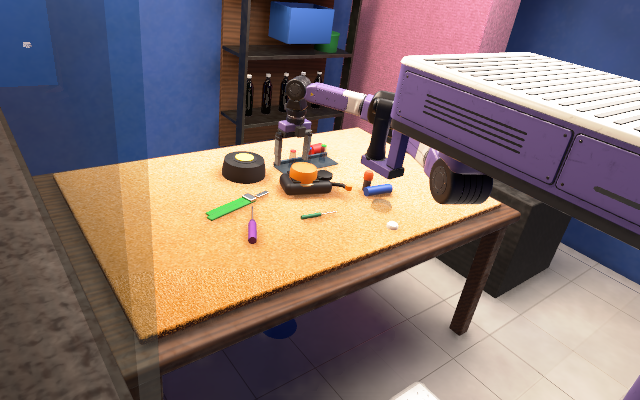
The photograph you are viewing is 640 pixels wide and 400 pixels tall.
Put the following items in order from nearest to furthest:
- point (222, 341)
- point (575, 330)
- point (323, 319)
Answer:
point (222, 341)
point (323, 319)
point (575, 330)

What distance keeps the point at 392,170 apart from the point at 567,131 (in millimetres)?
406

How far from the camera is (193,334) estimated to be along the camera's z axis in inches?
45.72

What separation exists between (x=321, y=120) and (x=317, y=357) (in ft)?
7.511

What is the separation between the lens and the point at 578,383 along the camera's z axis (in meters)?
2.140

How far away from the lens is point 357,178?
2.027m

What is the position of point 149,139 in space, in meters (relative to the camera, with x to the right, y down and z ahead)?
(-1.130, -0.401, 3.031)

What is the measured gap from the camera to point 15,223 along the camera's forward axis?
120.5 cm

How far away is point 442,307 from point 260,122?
5.493 ft

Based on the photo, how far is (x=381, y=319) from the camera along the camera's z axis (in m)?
2.345

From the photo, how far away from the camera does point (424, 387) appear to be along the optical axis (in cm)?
177.0

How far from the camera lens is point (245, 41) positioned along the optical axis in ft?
9.118

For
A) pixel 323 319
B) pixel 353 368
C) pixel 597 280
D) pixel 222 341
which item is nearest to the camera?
pixel 222 341

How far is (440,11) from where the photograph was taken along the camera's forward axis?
2.929m

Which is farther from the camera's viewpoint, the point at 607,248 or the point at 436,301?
the point at 607,248

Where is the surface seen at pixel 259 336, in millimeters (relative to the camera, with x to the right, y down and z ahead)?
(-283, 638, 2138)

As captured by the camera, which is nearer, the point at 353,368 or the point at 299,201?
the point at 299,201

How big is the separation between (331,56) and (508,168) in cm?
263.9

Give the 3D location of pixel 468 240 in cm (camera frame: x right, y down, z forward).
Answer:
(58.2, 15.9, 179.3)

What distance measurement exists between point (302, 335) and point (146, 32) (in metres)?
1.968

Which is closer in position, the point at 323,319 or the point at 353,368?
the point at 353,368

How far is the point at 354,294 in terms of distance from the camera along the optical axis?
249.0 cm

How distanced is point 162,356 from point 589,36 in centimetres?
306.3
